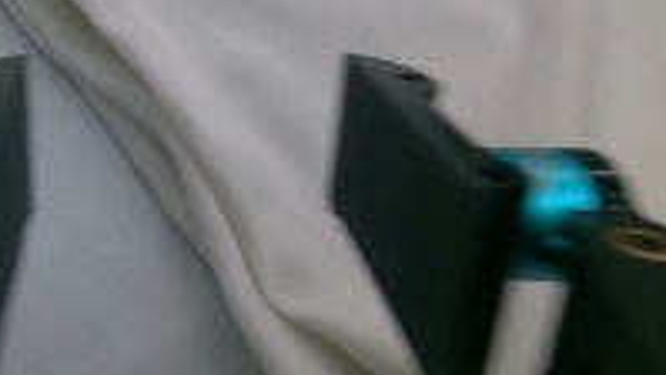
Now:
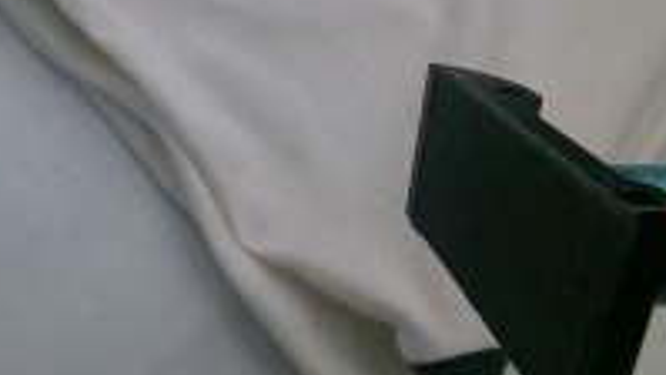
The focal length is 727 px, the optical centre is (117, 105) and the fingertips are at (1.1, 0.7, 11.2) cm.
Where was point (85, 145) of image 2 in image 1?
[77, 157]
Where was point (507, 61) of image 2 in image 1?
[600, 89]
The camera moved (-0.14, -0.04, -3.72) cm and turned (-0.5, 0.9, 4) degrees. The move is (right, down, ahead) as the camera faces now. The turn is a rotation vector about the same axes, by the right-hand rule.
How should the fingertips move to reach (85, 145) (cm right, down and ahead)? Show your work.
Match in image 1: (77, 157)
Lens distortion: small
Without the rotation = (77, 157) rotated by (0.5, -0.9, -4) degrees = (69, 154)
Shift in x = 69 − 85 = -16 px
Pixels from centre = 69 − 117 = -48 px
Depth = (focal length × move right − pixels from centre × move ahead) / shift = (727 × (-0.14) − (-48) × (-3.72)) / (-16) = (-101.78 − 178.56) / (-16) = -280.34 / (-16) = 17.5 cm
Right of the camera = (x − centre x) × depth / focal length = (85 − 117) × 17.5 / 727 = -0.8 cm
Down from the camera = (y − centre y) × depth / focal length = (145 − 105) × 17.5 / 727 = 1.0 cm
Offset = (right, down, depth) − fingertips = (-0.8, 1.0, 17.5) − (1.1, 0.7, 11.2) = (-1.9, 0.3, 6.3) cm
Is that point where the fingertips would close? no
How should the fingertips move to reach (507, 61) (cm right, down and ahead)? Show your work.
Match in image 1: (600, 89)
Lens distortion: small
Without the rotation = (600, 89) rotated by (0.5, -0.9, -4) degrees = (581, 50)
Shift in x = 581 − 507 = 74 px
Pixels from centre = 581 − 117 = 464 px
Depth = (focal length × move right − pixels from centre × move ahead) / shift = (727 × (-0.14) − 464 × (-3.72)) / 74 = (-101.78 − (-1726.08)) / 74 = 1624.3 / 74 = 21.9 cm
Right of the camera = (x − centre x) × depth / focal length = (507 − 117) × 21.9 / 727 = 11.7 cm
Down from the camera = (y − centre y) × depth / focal length = (61 − 105) × 21.9 / 727 = -1.3 cm
Offset = (right, down, depth) − fingertips = (11.7, -1.3, 21.9) − (1.1, 0.7, 11.2) = (10.6, -2.0, 10.7) cm
Is that point where the fingertips would close? no
